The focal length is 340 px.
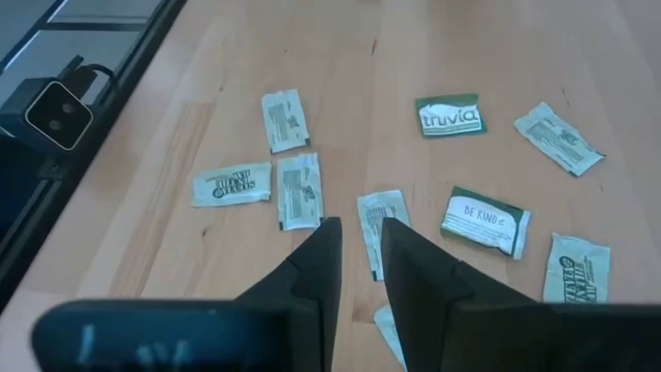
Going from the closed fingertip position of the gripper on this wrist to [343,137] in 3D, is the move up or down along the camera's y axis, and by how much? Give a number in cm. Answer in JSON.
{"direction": "up", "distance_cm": 5.6}

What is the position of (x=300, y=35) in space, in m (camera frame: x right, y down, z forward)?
(-0.031, -0.155, 0.350)

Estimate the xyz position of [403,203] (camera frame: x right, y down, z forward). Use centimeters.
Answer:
(5.3, 1.3, 24.0)

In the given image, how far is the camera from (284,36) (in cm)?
35.2

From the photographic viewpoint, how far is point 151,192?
0.867ft

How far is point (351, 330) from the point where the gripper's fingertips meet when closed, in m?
0.114

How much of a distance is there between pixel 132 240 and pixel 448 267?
0.243 m

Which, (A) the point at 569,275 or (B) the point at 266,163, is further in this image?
(B) the point at 266,163

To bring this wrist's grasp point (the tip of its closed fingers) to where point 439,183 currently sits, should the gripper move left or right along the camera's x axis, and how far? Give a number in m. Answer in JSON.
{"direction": "right", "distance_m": 0.070}

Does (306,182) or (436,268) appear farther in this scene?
(306,182)

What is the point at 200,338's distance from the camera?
0.036 meters

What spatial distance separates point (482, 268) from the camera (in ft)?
0.698

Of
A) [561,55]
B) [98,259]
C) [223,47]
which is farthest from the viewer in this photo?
[223,47]

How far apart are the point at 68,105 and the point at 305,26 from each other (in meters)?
0.231

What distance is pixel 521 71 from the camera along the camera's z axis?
29.8 cm

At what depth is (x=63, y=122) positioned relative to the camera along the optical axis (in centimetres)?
26.8

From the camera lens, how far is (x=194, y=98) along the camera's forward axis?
31.5cm

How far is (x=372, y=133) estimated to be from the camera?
27.6 centimetres

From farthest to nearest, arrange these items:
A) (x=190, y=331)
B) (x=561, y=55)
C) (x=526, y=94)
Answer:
(x=561, y=55), (x=526, y=94), (x=190, y=331)

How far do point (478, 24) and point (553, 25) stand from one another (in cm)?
7.0

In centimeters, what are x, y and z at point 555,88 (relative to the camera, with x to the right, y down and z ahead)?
(19.3, -8.2, 28.4)

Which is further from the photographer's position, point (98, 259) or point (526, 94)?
point (526, 94)

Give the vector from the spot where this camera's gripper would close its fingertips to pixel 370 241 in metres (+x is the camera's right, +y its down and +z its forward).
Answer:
(0.017, 0.020, 0.118)

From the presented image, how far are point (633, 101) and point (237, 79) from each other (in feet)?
1.123

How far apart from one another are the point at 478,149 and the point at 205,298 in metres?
0.225

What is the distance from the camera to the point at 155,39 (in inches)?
14.47

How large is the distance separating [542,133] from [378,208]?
14.5 centimetres
